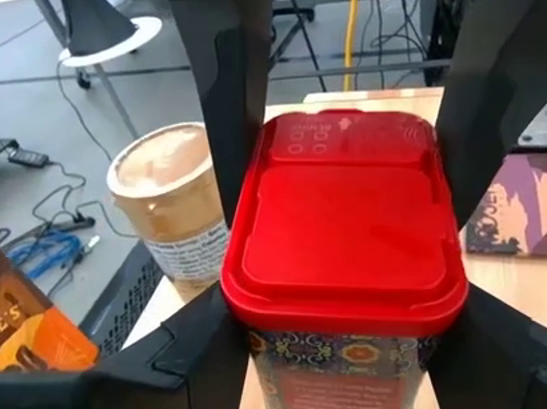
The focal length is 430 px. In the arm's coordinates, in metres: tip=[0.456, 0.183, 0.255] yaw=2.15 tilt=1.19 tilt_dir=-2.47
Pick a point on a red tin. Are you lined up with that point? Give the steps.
Red tin: pixel (343, 256)
Spot straight below the gripper: (337, 288)
Offset right in the image ≈ 0.005 m
Offset up in the image ≈ -0.015 m, after correcting for the viewing angle (in raw pixels, the point is above the landing spot)
Image right, in the arm's axes = (cos(yaw), sin(yaw)) = (cos(2.15), sin(2.15)) = (-0.547, 0.837)
Image up, in the arm's axes = (-sin(yaw), cos(yaw)) = (-0.837, -0.547)
Move = offset right * image right + offset up * image up = 0.005 * (-0.547, 0.837) + (-0.015) * (-0.837, -0.547) = (0.010, 0.012) m
New position = tip + move = (0.456, 0.183) + (0.010, 0.012) = (0.466, 0.195) m
Length of the move = sqrt(0.010^2 + 0.012^2) = 0.016 m
Lined up (within 0.02 m)? 0.016 < 0.02, so yes
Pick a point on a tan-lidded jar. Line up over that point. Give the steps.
Tan-lidded jar: pixel (171, 196)
Spot straight below the gripper: (337, 288)
Offset right in the image ≈ -0.113 m
Offset up in the image ≈ 0.150 m
Image right, in the arm's axes = (cos(yaw), sin(yaw)) = (cos(2.15), sin(2.15)) = (-0.547, 0.837)
Image up, in the arm's axes = (-sin(yaw), cos(yaw)) = (-0.837, -0.547)
Move = offset right * image right + offset up * image up = -0.113 * (-0.547, 0.837) + 0.150 * (-0.837, -0.547) = (-0.064, -0.177) m
New position = tip + move = (0.456, 0.183) + (-0.064, -0.177) = (0.392, 0.006) m
Length of the move = sqrt((-0.064)^2 + (-0.177)^2) = 0.188 m
Already lined up (within 0.02 m)? 0.188 >= 0.02, so no
